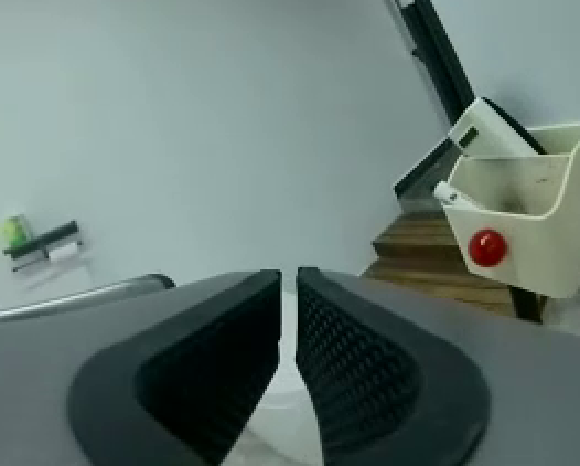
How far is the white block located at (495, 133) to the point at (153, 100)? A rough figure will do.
5 ft.
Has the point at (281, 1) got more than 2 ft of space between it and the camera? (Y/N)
Y.
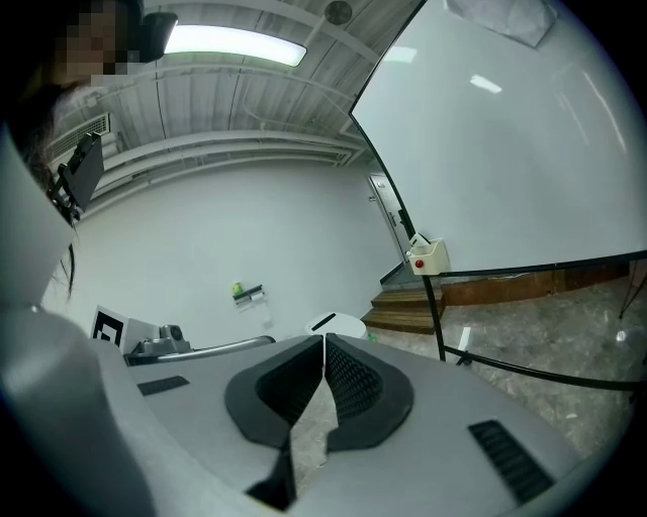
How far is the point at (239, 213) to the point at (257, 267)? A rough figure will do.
2 ft.
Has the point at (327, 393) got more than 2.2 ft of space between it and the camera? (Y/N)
Y.
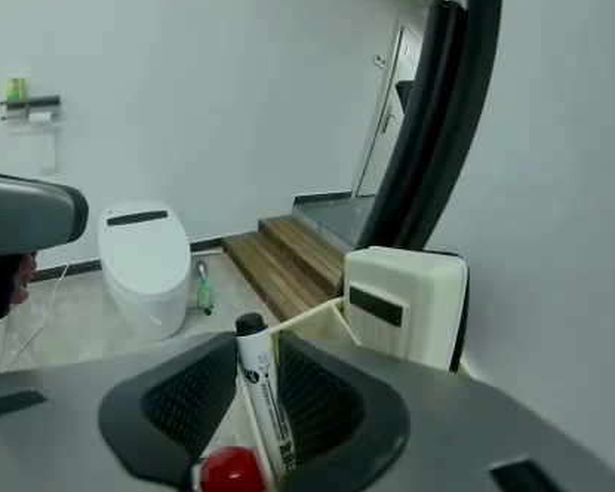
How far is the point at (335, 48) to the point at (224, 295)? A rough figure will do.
7 ft.
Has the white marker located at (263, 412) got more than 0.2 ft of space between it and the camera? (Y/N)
Y.
